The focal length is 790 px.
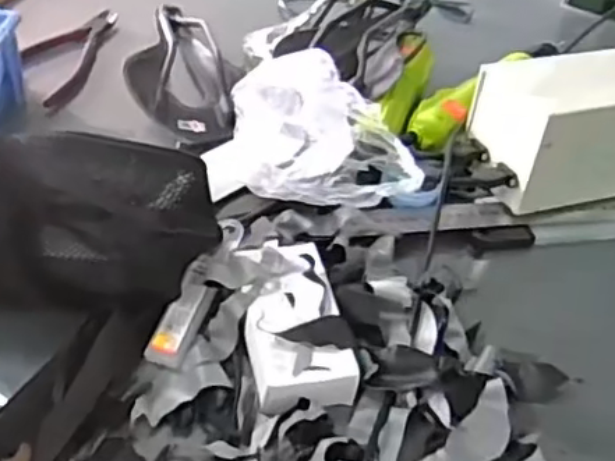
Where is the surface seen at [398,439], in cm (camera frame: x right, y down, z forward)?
(5.8, 13.5, 51.6)

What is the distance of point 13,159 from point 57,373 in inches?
5.67

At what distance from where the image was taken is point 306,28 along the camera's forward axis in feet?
2.64

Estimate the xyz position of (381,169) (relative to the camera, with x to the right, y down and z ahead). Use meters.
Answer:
(0.057, -0.048, 0.620)

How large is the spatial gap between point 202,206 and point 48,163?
0.372ft

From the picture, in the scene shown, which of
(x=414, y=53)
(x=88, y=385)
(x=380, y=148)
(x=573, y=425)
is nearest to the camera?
(x=88, y=385)

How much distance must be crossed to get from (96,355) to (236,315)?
0.333 feet

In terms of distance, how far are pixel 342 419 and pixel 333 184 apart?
168 millimetres

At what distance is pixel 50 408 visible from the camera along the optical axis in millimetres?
487

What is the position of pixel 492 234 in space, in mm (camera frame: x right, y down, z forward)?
(148, 3, 651)

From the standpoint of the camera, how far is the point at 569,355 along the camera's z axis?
0.60 meters

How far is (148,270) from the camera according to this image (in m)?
0.51

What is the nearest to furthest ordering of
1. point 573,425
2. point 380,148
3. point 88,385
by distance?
point 88,385
point 573,425
point 380,148

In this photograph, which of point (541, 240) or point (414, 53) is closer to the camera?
point (541, 240)

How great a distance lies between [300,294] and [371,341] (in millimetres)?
60

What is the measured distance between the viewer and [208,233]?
55.5 cm

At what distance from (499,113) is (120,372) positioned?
1.212 ft

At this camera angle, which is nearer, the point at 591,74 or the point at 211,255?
the point at 211,255

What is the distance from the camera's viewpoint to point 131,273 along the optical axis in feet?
1.66

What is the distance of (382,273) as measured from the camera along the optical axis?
0.60 m

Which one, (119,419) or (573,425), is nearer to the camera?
(119,419)

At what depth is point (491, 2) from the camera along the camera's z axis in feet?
3.14

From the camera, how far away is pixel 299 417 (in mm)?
490
